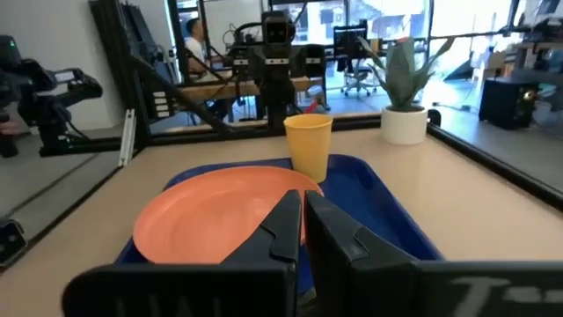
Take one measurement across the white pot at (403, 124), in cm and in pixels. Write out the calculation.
Actual size ≈ 9.6 cm
Edges: (381, 125), (426, 127)
Size in pixels = √((426 - 381)² + (127 - 125)²) = 45 px
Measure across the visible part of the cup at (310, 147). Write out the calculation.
Actual size ≈ 6.5 cm
Edges: (289, 145), (328, 149)
Size in pixels = √((328 - 289)² + (149 - 145)²) = 39 px
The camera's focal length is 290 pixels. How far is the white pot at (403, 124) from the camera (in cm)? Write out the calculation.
Depth = focal length · actual size / size in pixels = 290 · 9.6 / 45 = 61.9 cm
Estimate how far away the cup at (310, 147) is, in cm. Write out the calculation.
Depth = focal length · actual size / size in pixels = 290 · 6.5 / 39 = 48.3 cm
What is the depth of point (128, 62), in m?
0.681
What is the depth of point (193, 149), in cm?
71.0
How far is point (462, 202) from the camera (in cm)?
42.1
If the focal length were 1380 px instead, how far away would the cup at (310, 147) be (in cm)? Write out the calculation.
Depth = focal length · actual size / size in pixels = 1380 · 6.5 / 39 = 230.0 cm
